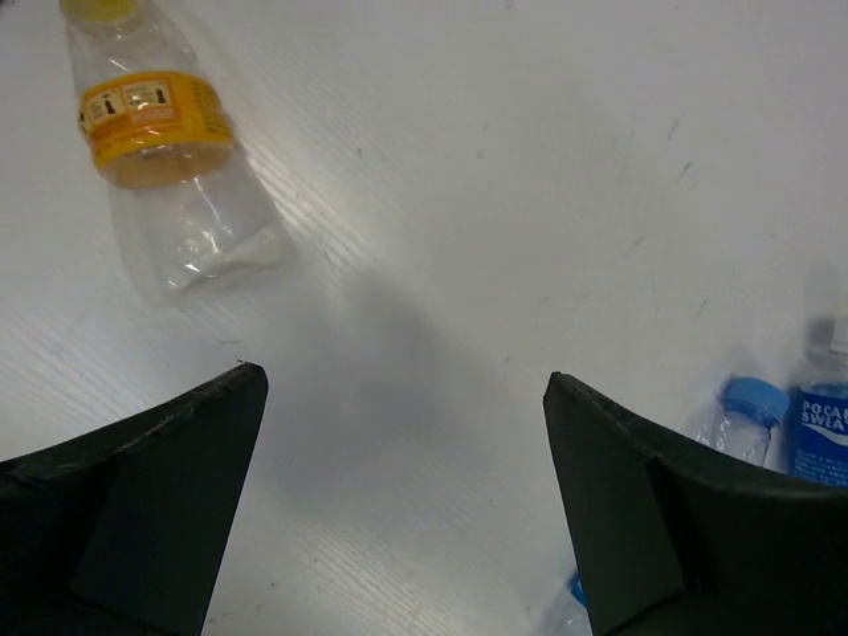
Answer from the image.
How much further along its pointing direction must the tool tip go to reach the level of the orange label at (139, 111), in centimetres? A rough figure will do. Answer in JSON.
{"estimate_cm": 10}
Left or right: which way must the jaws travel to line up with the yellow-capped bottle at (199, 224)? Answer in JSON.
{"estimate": "left"}
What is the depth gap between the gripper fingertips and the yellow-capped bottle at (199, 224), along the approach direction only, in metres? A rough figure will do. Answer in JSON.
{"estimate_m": 0.12}
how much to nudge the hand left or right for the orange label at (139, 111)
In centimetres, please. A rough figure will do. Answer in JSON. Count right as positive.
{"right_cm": -10}
